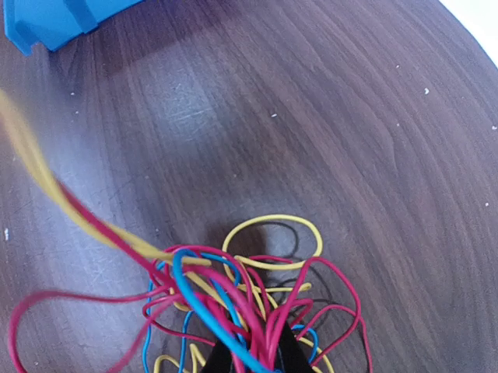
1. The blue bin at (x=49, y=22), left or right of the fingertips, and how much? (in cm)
left: 18.3
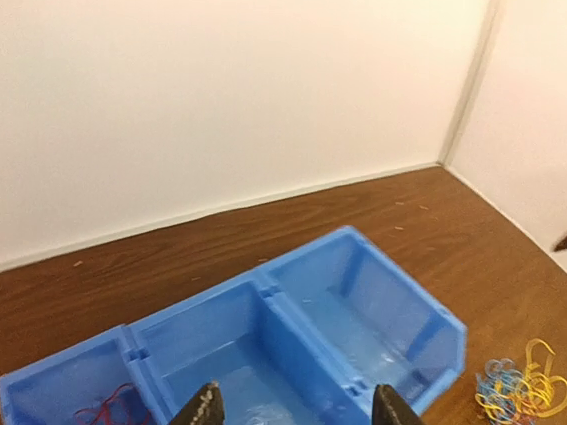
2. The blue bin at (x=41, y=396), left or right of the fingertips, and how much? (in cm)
left: 26.4
